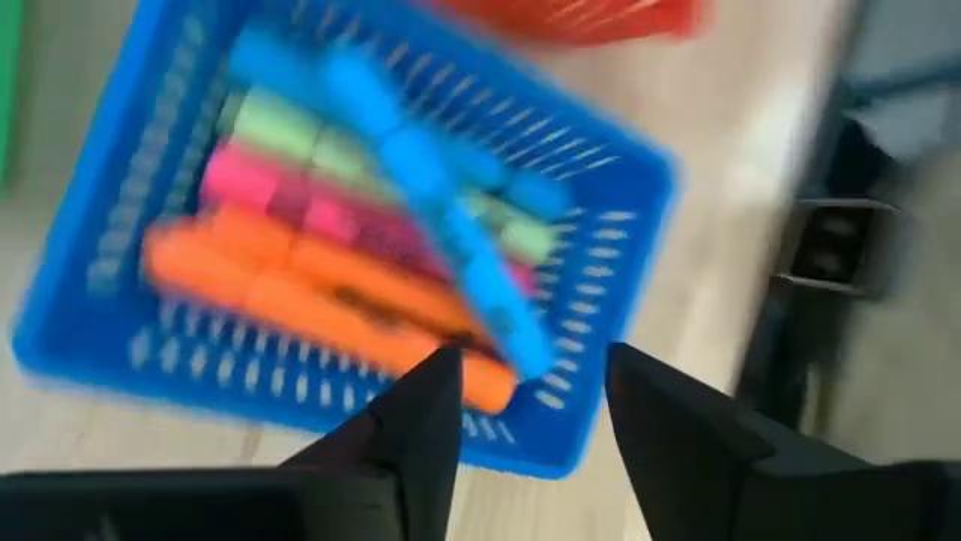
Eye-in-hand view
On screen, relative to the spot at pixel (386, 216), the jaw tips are lower.
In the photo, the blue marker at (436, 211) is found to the left of the gripper.
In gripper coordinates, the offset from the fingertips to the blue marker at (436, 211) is 0.025 m left, 0.023 m up and 0.051 m forward.
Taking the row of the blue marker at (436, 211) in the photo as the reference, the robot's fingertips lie below it.
